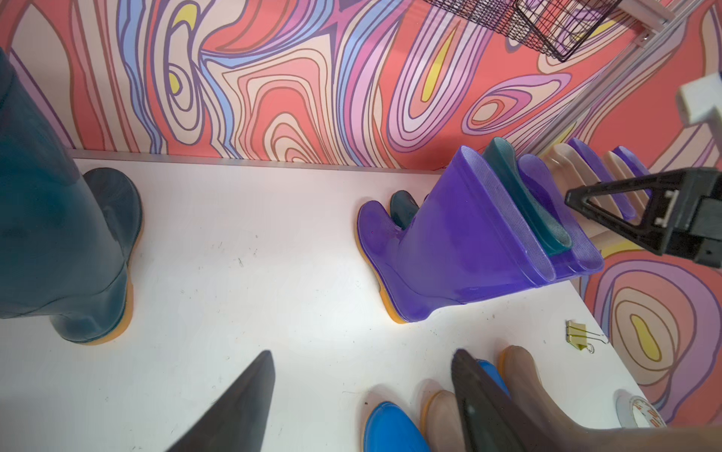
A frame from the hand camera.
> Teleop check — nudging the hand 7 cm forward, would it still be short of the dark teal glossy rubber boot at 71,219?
Yes.
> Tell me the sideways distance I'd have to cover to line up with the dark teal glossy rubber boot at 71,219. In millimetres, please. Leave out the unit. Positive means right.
-248
